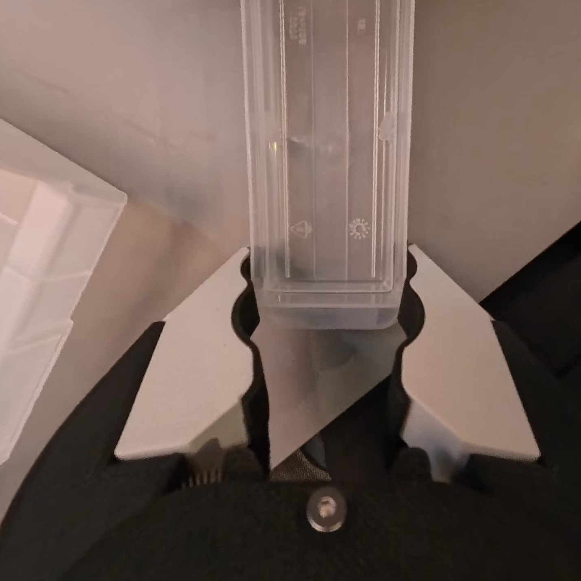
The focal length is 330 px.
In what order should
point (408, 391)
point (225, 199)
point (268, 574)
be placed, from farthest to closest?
point (225, 199), point (408, 391), point (268, 574)

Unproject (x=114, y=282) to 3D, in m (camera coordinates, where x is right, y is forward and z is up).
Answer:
(-0.087, 0.179, 0.005)

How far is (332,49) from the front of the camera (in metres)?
0.135

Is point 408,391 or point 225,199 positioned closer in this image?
point 408,391

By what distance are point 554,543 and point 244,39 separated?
164 millimetres

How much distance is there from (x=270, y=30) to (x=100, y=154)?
3.83 inches

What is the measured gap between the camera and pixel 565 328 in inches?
5.78

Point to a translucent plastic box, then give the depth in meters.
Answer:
(1, 312), 0.130 meters

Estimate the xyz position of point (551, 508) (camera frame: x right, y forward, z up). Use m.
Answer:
(0.042, 0.049, -0.035)

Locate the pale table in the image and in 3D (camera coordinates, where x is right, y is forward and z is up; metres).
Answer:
[85, 36], at (-0.090, 0.157, 0.115)

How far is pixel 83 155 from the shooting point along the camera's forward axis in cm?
16.8

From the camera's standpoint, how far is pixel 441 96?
0.448 ft

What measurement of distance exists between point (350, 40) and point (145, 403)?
15.3 cm

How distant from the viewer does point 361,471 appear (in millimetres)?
180

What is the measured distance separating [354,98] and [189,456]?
0.143 meters

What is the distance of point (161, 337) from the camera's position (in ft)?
0.297

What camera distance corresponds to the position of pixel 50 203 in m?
0.119

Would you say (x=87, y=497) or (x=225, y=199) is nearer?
(x=87, y=497)

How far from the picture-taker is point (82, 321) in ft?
0.609

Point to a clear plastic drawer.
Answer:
(327,100)
